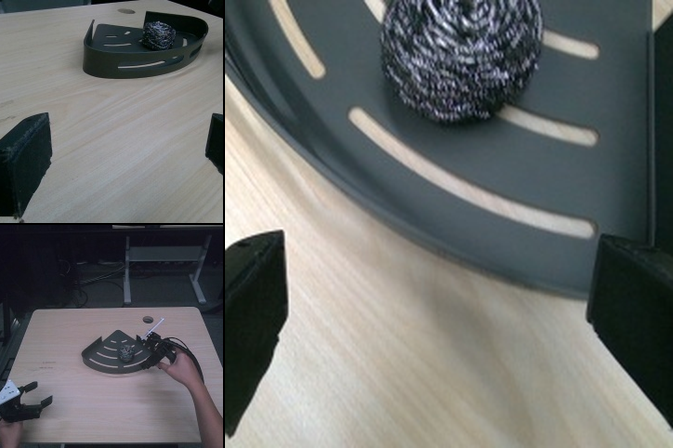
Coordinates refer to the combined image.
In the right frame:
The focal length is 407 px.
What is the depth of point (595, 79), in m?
0.179
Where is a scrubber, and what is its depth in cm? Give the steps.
Pixel: (463, 56)
Edges: (382, 62), (537, 62)
Size in the image = 537 - 382 = 155 px
Actual size ≈ 6.0 cm
Depth = focal length × actual size / size in the image = 407 × 6.0 / 155 = 15.8 cm
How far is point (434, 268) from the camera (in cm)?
17.3
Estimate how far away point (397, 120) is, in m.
0.181
